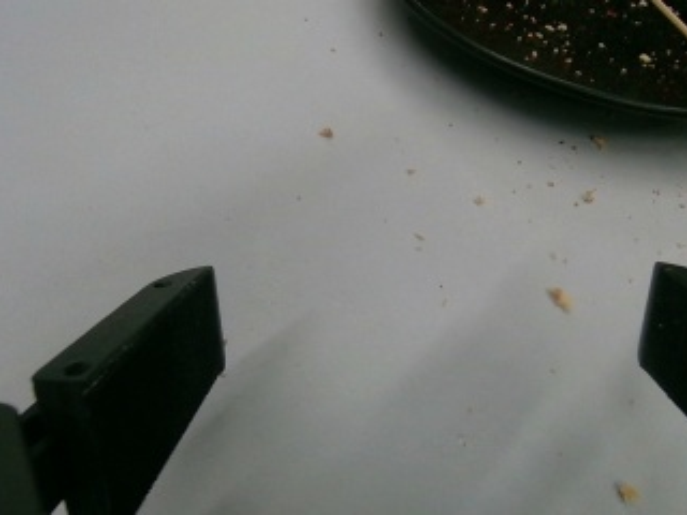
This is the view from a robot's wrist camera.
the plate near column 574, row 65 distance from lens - 6.4 in
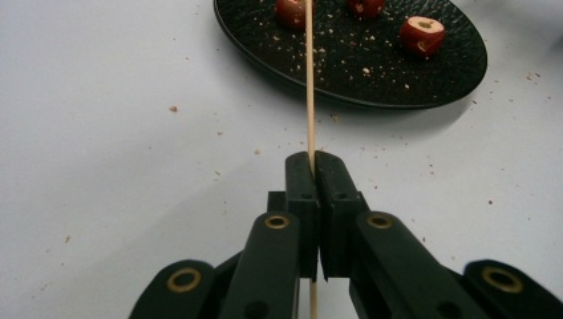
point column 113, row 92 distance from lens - 6.7 in
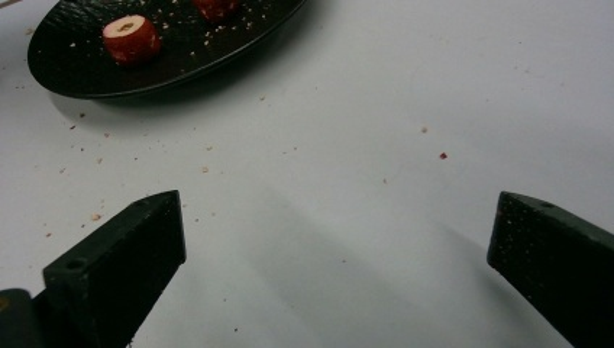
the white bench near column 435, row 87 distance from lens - 5.9 in
